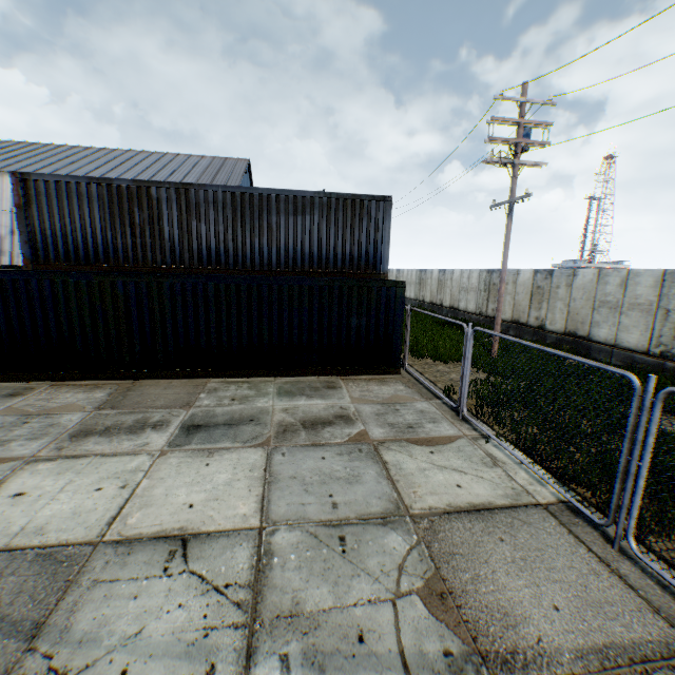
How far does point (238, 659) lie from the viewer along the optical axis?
113 inches

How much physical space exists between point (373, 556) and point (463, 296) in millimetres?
22451

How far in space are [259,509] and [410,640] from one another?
2.38m

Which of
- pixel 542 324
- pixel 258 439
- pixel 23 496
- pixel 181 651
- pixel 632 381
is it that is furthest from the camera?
pixel 542 324

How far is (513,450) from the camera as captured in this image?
6.41m

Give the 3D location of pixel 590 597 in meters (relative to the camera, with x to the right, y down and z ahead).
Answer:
(2.63, 2.71, 3.51)

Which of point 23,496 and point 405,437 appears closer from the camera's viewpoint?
point 23,496

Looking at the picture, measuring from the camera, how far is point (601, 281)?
13.5m

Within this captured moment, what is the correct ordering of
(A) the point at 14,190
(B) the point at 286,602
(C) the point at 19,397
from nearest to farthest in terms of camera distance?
1. (B) the point at 286,602
2. (C) the point at 19,397
3. (A) the point at 14,190

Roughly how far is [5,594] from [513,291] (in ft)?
68.4

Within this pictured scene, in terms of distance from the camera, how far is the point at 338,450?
6234mm

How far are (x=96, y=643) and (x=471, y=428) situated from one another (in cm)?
666

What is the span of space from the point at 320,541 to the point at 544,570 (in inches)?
102

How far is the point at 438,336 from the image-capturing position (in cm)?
1650

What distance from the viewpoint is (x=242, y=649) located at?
9.66 ft

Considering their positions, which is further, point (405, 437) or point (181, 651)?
point (405, 437)

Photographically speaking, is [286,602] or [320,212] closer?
[286,602]

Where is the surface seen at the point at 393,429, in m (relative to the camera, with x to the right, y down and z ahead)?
(1.19, 1.95, 7.13)

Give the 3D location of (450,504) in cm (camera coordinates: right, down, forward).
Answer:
(164, 241, 487)

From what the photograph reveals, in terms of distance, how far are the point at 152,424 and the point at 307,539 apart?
15.1ft

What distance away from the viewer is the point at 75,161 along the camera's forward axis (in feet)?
117

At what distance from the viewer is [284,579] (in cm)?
362

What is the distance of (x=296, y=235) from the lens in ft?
39.7
